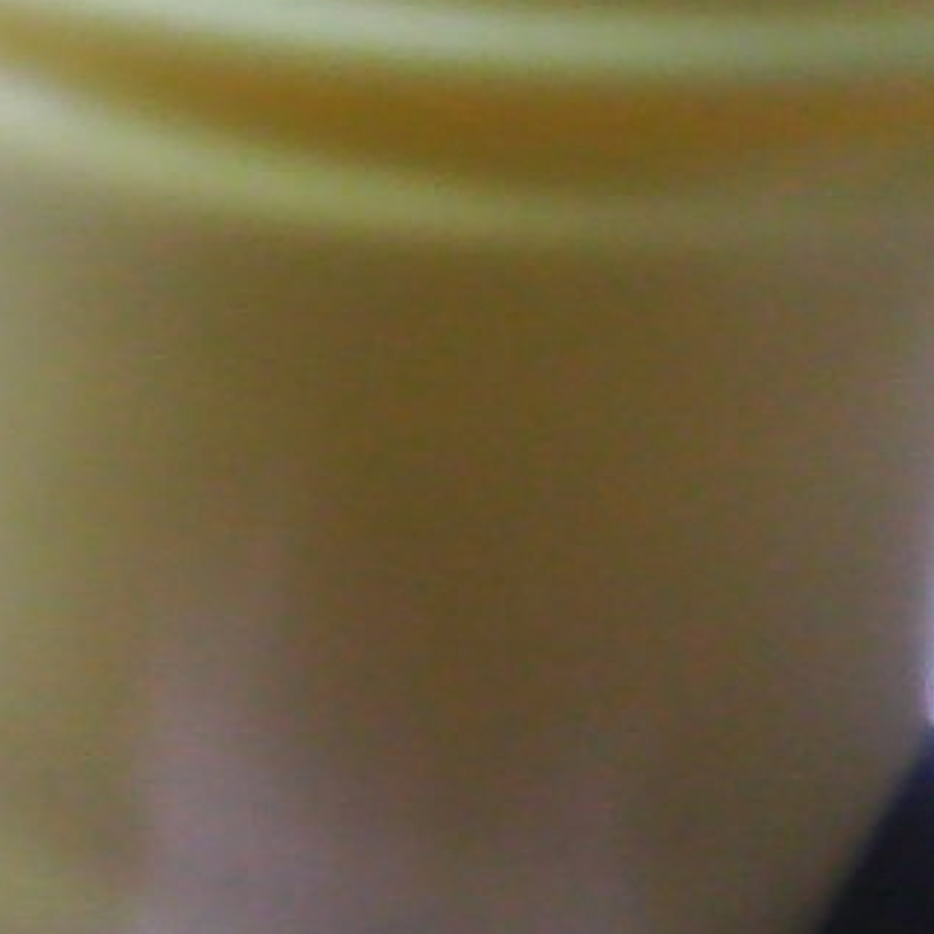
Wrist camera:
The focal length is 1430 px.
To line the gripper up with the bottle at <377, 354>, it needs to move 0.1 cm right.
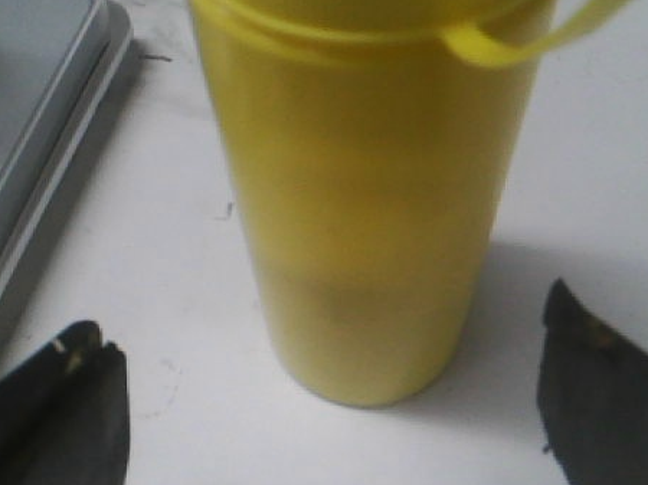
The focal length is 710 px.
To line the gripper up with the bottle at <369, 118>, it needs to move 0.5 cm right.
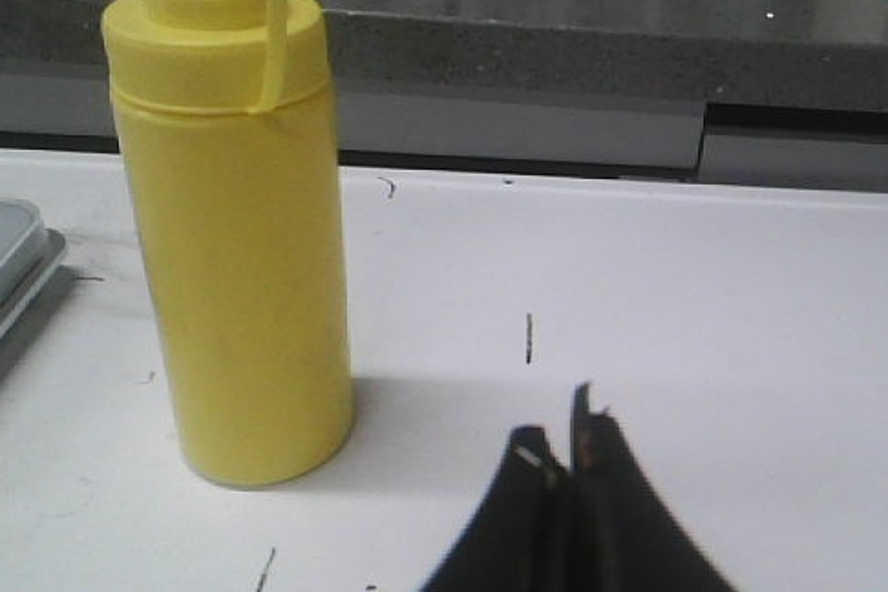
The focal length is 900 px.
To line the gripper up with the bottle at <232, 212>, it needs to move 9.5 cm left.
